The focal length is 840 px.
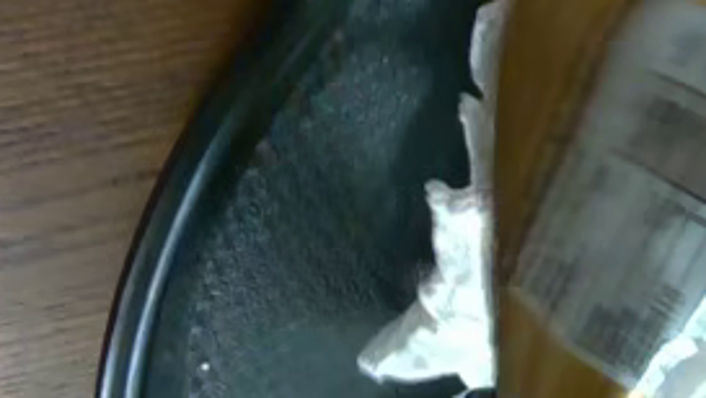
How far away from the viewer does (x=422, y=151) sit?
0.608 ft

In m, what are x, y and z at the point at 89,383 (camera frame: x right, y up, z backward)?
(-0.056, -0.040, -0.204)

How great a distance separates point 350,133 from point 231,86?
3.0 centimetres

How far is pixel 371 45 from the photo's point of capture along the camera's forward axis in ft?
0.569

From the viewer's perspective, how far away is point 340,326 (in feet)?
0.665

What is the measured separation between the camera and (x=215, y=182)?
171 mm

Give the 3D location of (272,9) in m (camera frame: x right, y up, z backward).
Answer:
(-0.014, 0.035, -0.157)

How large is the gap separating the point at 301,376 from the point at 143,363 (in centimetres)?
4.0

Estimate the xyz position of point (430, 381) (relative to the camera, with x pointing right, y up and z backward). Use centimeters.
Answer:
(2.0, -4.5, -21.3)

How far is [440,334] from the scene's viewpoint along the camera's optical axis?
0.206 m

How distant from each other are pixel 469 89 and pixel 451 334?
0.203ft

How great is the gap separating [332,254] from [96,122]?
0.182ft

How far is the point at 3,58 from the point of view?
170 mm

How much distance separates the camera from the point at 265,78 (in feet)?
0.540

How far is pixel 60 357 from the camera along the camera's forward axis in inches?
7.85

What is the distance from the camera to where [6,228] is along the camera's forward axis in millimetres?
185
